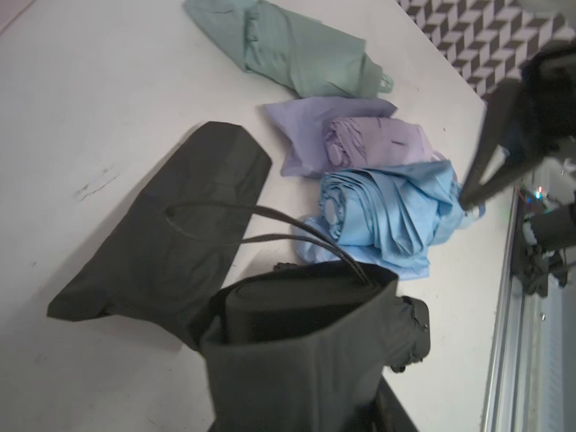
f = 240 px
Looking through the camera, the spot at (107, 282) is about 14 cm away.
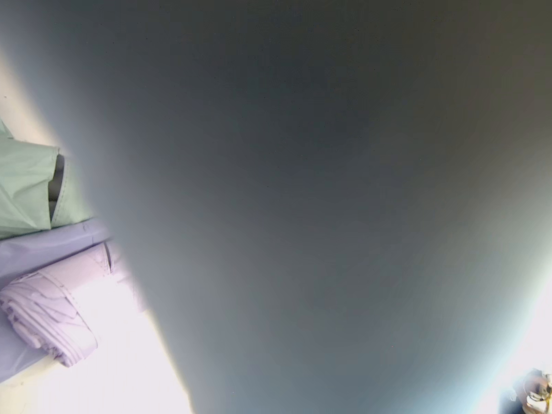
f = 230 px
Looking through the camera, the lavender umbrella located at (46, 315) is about 19 cm away.
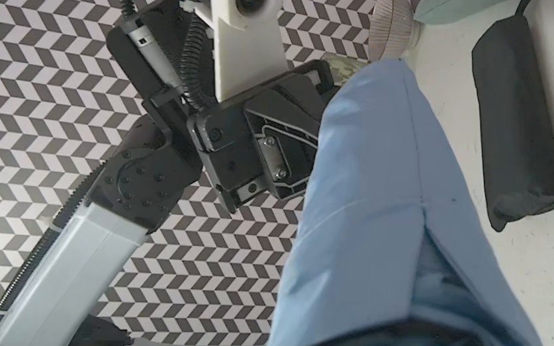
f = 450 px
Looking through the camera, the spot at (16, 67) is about 71 cm away.
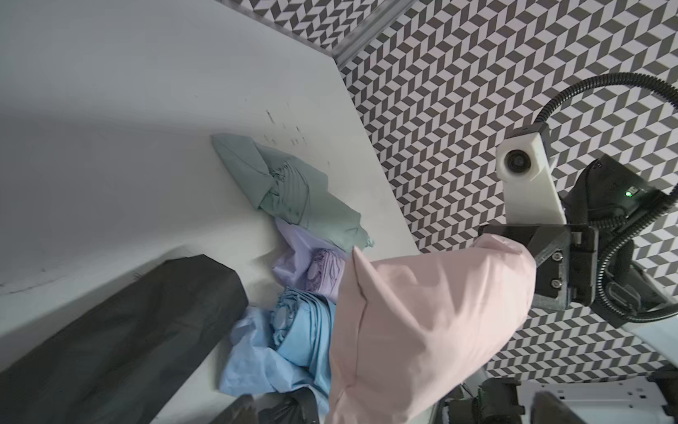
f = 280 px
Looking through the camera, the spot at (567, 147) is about 54 cm away.
